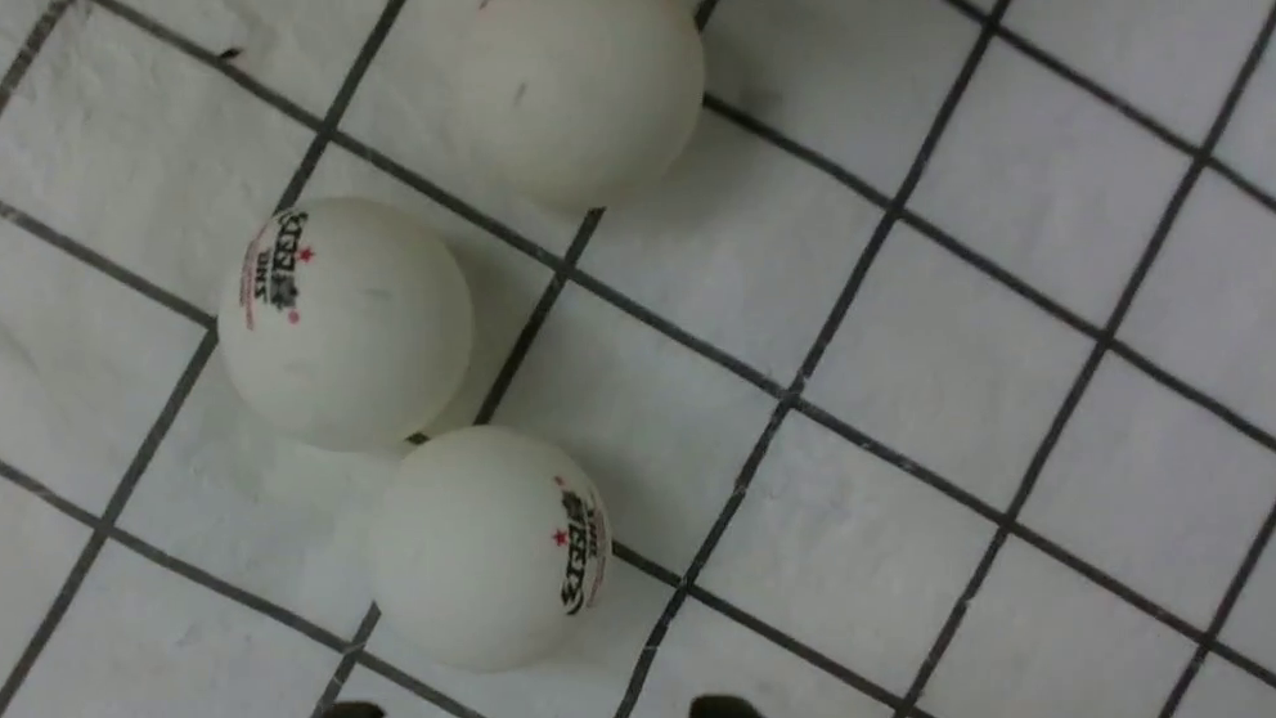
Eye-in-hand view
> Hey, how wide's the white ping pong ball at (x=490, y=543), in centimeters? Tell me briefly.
Close to 3.6 cm.
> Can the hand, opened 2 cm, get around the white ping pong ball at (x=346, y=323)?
no
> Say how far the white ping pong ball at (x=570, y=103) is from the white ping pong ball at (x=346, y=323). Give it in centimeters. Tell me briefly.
My estimate is 4.7 cm.
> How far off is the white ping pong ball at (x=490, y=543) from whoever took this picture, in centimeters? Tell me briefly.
Looks like 17.2 cm.
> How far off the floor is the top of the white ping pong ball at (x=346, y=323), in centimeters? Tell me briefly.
It reaches 3.8 cm.
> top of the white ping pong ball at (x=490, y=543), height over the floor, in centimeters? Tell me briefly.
Its top is 3.8 cm up.
